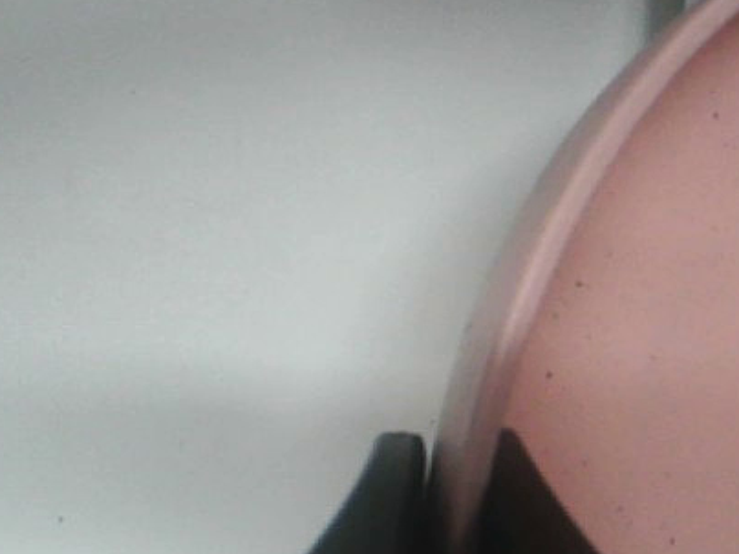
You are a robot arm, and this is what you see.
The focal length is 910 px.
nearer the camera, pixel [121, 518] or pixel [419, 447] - Pixel [419, 447].
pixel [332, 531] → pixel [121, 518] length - 11 cm.
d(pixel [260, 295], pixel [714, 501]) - 10 cm.
